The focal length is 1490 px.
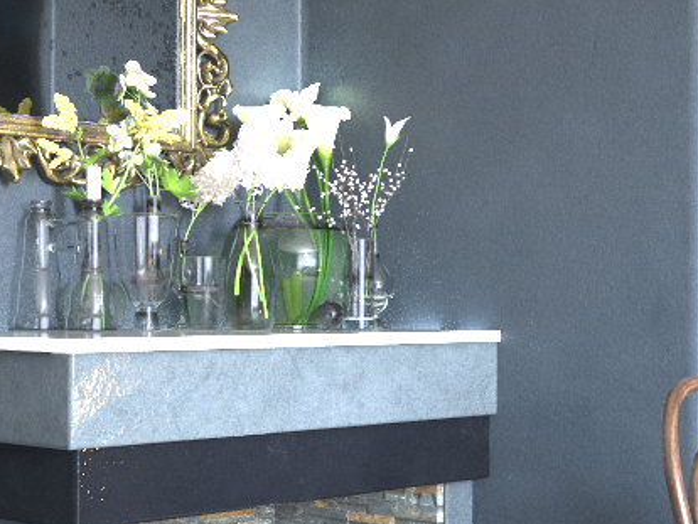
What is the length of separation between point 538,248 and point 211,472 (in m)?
0.82

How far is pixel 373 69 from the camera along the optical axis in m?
3.32

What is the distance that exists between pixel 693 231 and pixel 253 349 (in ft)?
2.70

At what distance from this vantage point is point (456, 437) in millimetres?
2980

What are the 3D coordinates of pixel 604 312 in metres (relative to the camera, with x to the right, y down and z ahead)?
(0.49, 0.10, 2.84)

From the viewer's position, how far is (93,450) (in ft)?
7.93

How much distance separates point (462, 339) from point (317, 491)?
1.46 feet

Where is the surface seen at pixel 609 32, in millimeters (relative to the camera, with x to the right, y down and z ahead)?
(499, -442, 2845)

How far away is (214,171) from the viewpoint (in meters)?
3.17

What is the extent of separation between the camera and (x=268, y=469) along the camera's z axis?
266cm

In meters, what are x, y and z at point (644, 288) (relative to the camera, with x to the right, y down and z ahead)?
(0.55, 0.05, 2.77)

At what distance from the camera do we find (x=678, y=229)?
2717 millimetres

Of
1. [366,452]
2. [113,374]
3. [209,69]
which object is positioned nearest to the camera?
[113,374]

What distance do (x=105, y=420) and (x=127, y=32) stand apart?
3.40ft

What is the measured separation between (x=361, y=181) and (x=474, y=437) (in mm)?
666

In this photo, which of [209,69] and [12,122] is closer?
[12,122]

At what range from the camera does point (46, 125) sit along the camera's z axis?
9.57ft

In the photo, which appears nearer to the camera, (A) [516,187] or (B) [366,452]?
(B) [366,452]

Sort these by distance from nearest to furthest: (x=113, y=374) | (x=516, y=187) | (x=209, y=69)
(x=113, y=374) < (x=516, y=187) < (x=209, y=69)

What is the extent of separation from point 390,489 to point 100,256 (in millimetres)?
698

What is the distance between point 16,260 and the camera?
3000 millimetres

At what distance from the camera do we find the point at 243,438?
8.59ft
